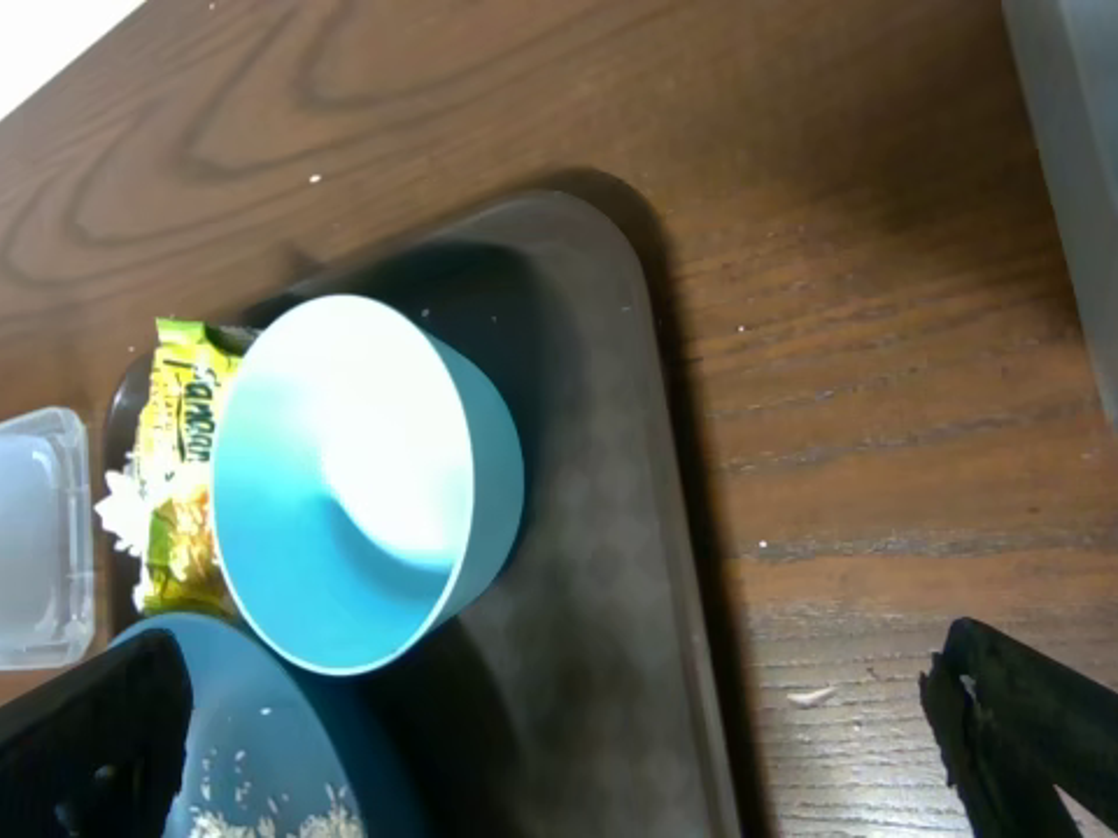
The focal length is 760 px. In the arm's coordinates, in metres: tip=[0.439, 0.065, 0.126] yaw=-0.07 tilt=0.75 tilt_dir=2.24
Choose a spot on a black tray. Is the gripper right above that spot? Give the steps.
Black tray: at (546, 706)
Spot straight below the gripper: (809, 582)
Gap right in the picture ≈ -0.085 m
Gap up in the picture ≈ -0.046 m
Picture right, in the arm's axes = (cos(yaw), sin(yaw)) = (cos(-0.07), sin(-0.07)) = (0.998, -0.070)
Picture up, in the arm's axes = (-sin(yaw), cos(yaw)) = (0.070, 0.998)
Move = gap right × picture right + gap up × picture up = -0.085 × (0.998, -0.070) + (-0.046) × (0.070, 0.998) = (-0.088, -0.040) m
Target = tip + move = (0.439, 0.065) + (-0.088, -0.040) = (0.351, 0.025) m
Length of the move = √((-0.088)² + (-0.040)²) = 0.097 m
Lined up (within 0.02 m)? 0.097 ≥ 0.02, so no
